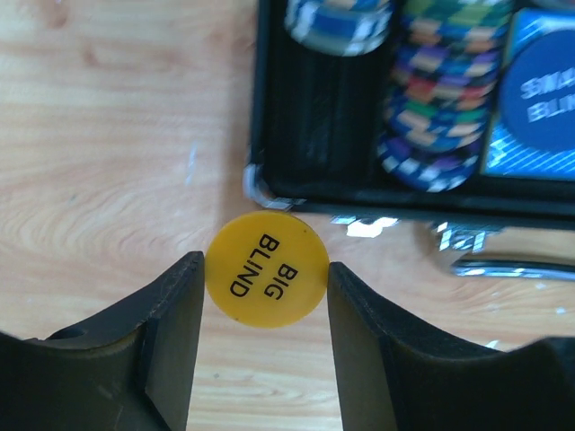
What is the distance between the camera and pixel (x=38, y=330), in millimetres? 209 mm.
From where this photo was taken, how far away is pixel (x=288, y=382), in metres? Pixel (x=288, y=382) sits about 0.226 m away.
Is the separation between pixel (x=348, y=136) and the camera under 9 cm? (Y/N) N
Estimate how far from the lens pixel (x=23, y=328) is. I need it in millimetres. About 208 mm.
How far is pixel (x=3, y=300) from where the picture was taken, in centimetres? That's 20.3 cm.
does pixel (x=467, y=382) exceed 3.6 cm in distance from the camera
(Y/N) Y
